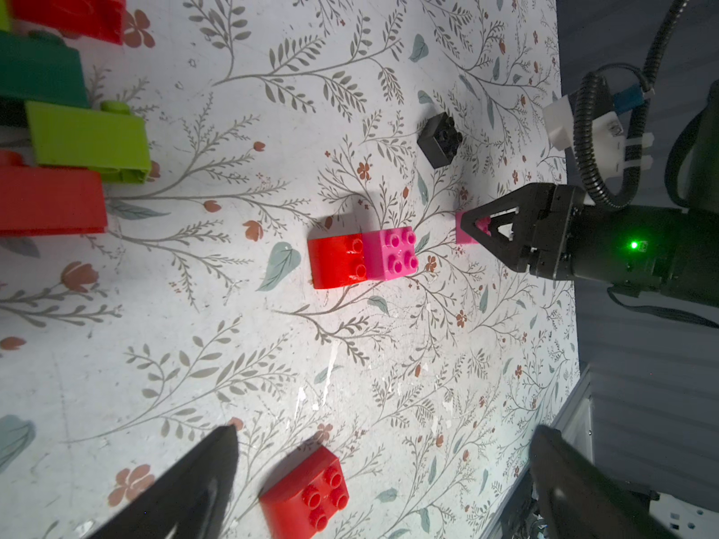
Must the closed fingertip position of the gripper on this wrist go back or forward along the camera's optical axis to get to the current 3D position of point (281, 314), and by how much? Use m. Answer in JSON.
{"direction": "forward", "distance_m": 0.100}

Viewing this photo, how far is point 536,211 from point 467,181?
0.101 meters

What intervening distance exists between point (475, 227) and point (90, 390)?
0.293 meters

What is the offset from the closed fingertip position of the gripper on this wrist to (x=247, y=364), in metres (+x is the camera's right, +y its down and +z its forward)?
(-0.071, 0.002, 0.088)

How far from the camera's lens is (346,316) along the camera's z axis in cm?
22.6

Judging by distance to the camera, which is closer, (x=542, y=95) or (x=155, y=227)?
(x=155, y=227)

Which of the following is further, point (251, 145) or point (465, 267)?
point (465, 267)

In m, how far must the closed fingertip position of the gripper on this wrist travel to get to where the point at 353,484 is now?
0.171

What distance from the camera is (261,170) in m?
0.186

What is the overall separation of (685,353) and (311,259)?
69.4 cm

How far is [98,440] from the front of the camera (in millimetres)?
143

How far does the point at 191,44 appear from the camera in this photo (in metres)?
0.163

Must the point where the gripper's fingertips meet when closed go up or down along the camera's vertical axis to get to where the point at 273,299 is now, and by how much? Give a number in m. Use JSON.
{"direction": "up", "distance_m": 0.033}

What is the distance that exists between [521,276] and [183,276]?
0.400m

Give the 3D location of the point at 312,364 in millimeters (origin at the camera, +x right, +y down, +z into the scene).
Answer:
(-31, 60, 209)

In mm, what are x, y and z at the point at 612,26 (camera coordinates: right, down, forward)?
(418, -374, 469)

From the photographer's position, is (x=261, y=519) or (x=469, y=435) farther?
(x=469, y=435)

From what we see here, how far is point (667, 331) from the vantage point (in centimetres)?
51.0

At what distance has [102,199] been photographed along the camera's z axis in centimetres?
11.9

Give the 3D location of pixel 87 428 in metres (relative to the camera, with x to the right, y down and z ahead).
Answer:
(-0.118, 0.065, 0.141)

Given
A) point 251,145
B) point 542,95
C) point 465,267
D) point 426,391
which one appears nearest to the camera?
point 251,145

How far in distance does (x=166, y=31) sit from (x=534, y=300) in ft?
1.571

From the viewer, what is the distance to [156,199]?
0.507ft

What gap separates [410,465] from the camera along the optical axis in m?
0.271

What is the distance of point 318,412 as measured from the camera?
8.36 inches

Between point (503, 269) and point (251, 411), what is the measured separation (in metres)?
0.322

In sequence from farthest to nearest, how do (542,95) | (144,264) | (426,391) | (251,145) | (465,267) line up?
1. (542,95)
2. (465,267)
3. (426,391)
4. (251,145)
5. (144,264)
